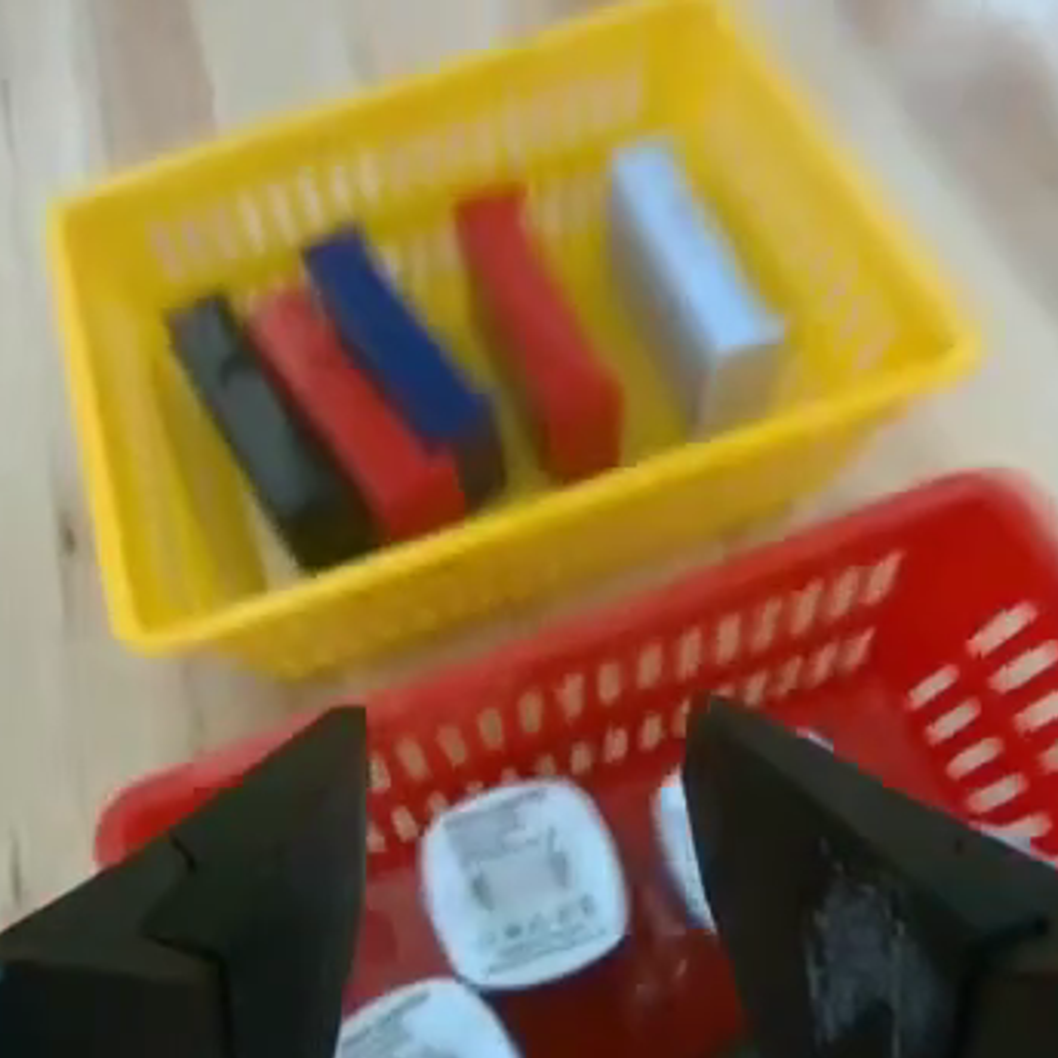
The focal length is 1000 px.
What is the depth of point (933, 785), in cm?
18.7
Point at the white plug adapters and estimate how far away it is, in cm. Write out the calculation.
Position in the image: (509, 881)
Edges: (494, 788), (552, 983)
Size in pixels = √((552 − 494)² + (983 − 788)²) = 203 px
Real size ≈ 3.1 cm
Depth = focal length × real size / size in pixels = 1000 × 3.1 / 203 = 15.3 cm
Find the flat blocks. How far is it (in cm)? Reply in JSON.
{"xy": [401, 339], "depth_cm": 21.0}
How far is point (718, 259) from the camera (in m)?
0.209
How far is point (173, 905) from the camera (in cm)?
6.2
